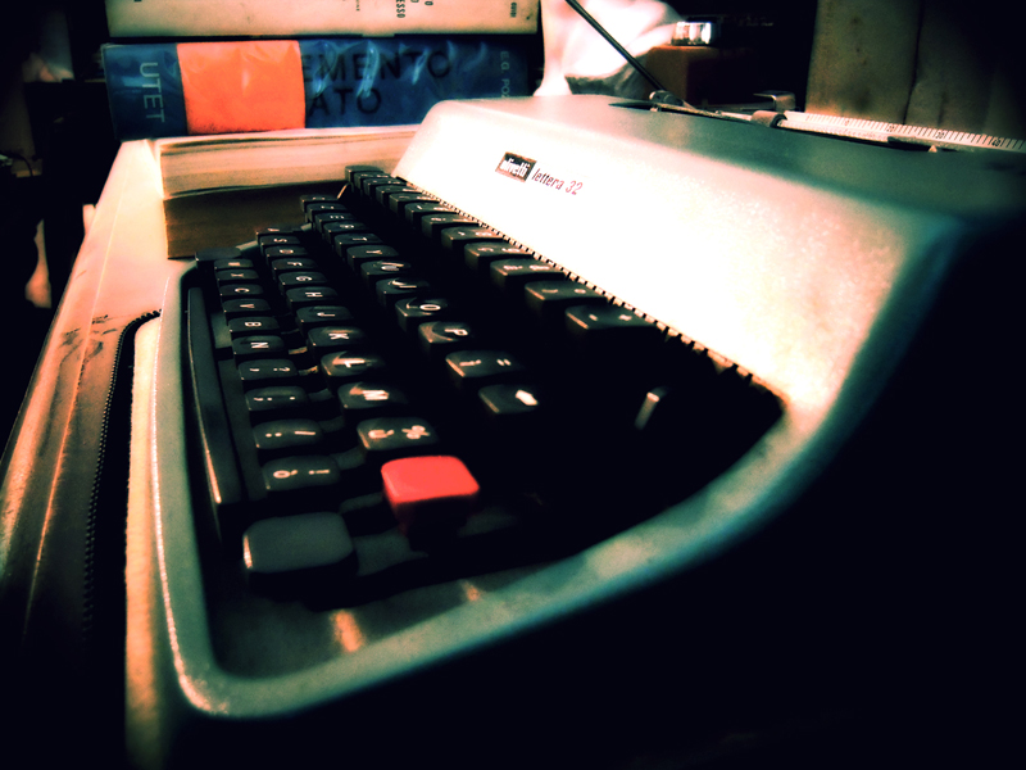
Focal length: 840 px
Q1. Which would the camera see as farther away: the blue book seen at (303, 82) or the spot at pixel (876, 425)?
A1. the blue book seen at (303, 82)

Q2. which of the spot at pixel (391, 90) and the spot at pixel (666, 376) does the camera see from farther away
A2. the spot at pixel (391, 90)

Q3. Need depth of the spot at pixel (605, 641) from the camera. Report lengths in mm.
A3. about 149mm

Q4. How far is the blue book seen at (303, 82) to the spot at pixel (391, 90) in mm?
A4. about 45mm

